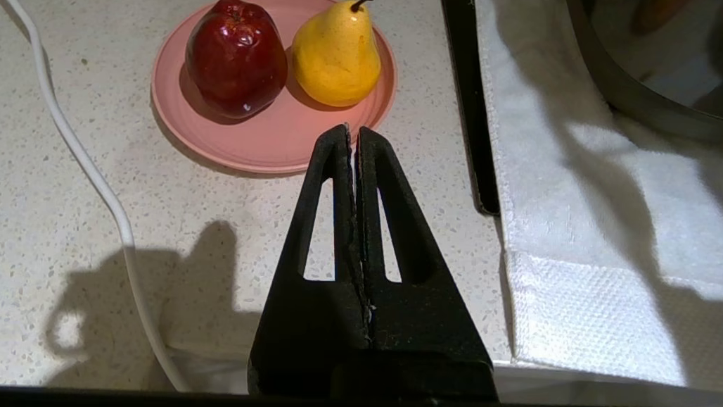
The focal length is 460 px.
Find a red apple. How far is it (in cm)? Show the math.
Location: (237, 68)
Edges: (208, 12), (266, 105)
Span in pixels = √((266 - 208)² + (105 - 12)²) = 110 px
Actual span ≈ 7.8 cm
Depth = focal length · actual span / span in pixels = 460 · 7.8 / 110 = 32.6 cm
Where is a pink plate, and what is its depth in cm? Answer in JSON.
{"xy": [262, 144], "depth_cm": 36.3}
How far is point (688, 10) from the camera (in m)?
0.28
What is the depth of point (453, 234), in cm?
33.3
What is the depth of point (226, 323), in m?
0.29
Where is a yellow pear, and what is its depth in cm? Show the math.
Location: (334, 47)
Edges: (331, 7), (340, 106)
Span in pixels = √((340 - 331)² + (106 - 7)²) = 99 px
Actual span ≈ 7.7 cm
Depth = focal length · actual span / span in pixels = 460 · 7.7 / 99 = 35.8 cm
